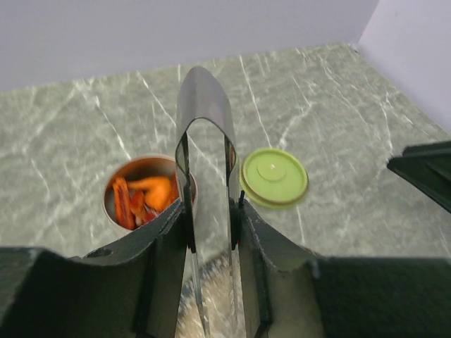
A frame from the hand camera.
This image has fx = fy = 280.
If the camera were pointing due north, would the green lid at (273, 176) be east or west of the food at (152, 193)?
east
Measuring sideways from the food at (152, 193), which edge of the frame, left or right, could a ruler reach in the shortest distance?
left
